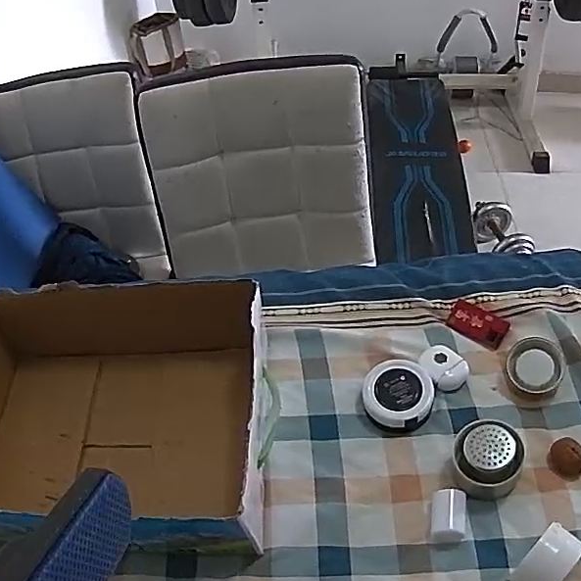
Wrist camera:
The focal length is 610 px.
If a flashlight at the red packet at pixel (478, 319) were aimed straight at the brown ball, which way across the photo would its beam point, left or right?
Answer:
Right.
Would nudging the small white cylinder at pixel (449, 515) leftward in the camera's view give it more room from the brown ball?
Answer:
Yes.
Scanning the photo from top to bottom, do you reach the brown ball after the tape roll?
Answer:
No.
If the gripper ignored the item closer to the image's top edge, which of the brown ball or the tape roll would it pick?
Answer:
The tape roll.
